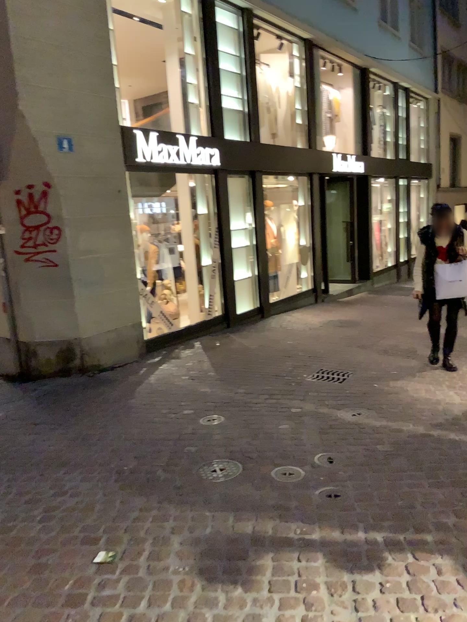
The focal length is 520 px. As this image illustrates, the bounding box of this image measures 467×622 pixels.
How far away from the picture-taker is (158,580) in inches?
87.0

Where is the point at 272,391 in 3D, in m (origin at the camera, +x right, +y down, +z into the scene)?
(0.37, 0.82, 4.86)

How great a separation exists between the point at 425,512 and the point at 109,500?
1.70 m

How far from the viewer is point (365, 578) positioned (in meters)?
2.14

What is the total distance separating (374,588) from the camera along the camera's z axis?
2.08 metres

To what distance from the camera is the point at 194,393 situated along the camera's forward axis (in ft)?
16.0

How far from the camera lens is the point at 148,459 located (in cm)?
345

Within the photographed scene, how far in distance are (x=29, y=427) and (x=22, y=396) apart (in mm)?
907

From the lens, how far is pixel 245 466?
3.28 m

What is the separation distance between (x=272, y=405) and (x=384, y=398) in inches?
37.5

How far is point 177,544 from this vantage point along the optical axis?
2.47 meters

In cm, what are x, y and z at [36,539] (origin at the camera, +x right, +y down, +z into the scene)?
(-97, 117, 257)

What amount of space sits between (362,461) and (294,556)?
3.51 feet

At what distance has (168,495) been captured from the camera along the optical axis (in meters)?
2.95

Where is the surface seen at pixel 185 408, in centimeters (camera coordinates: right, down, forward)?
(-41, 90, 447)

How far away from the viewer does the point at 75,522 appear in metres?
2.71

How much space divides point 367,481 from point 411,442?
2.10 ft
